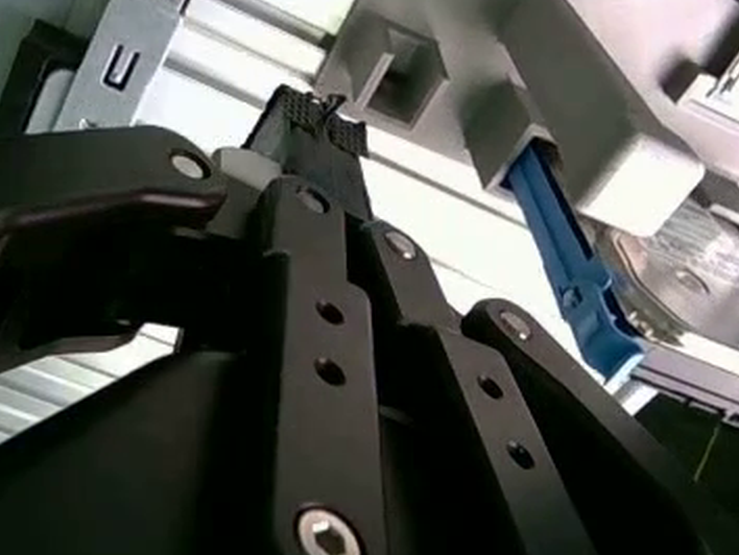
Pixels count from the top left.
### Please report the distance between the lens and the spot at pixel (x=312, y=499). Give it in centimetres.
6.9 centimetres.

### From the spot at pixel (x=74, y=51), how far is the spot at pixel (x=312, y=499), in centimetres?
15.2 centimetres

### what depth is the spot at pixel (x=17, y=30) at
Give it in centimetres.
It's roughly 18.9 centimetres from the lens.

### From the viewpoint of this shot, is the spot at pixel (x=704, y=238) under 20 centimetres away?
no

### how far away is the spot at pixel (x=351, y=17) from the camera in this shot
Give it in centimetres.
Somewhere near 35.0 centimetres.

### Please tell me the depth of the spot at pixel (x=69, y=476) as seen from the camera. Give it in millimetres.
Approximately 67 millimetres.

